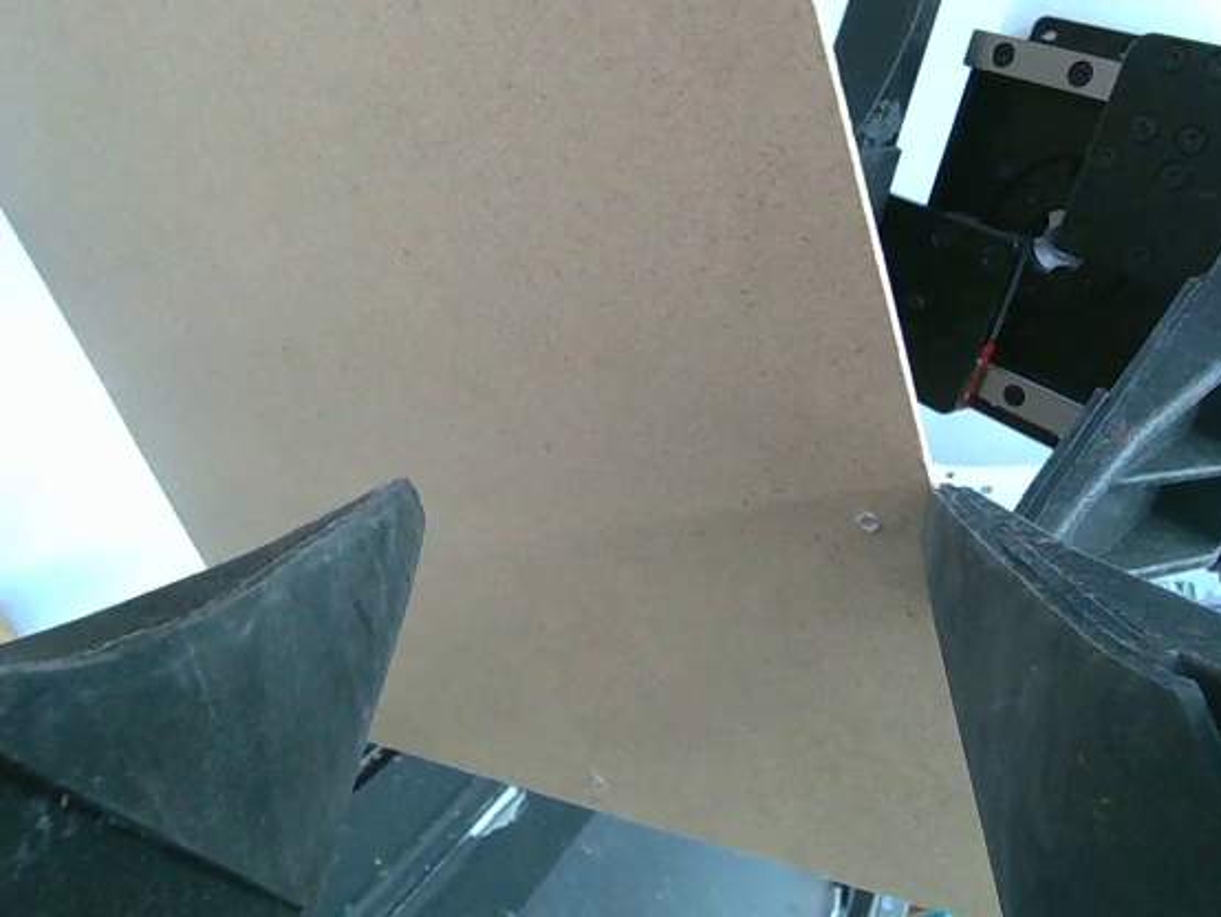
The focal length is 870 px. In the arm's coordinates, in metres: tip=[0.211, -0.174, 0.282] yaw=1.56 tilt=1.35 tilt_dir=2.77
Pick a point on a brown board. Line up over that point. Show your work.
Brown board: at (433, 173)
Where the gripper would land: (9, 568)
Gap right in the image ≈ -0.023 m, after correcting for the viewing angle (in raw pixels, the point is right of the landing spot)
Gap up in the image ≈ 0.067 m
Image right, in the arm's axes = (cos(yaw), sin(yaw)) = (cos(1.56), sin(1.56)) = (0.011, 1.000)
Image up, in the arm's axes = (-sin(yaw), cos(yaw)) = (-1.000, 0.011)
Move = gap right × image right + gap up × image up = -0.023 × (0.011, 1.000) + 0.067 × (-1.000, 0.011) = (-0.067, -0.022) m
New position = tip + move = (0.211, -0.174) + (-0.067, -0.022) = (0.144, -0.196) m
Length of the move = √((-0.067)² + (-0.022)²) = 0.071 m
Lined up before moving (within 0.02 m)? 0.071 ≥ 0.02, so no
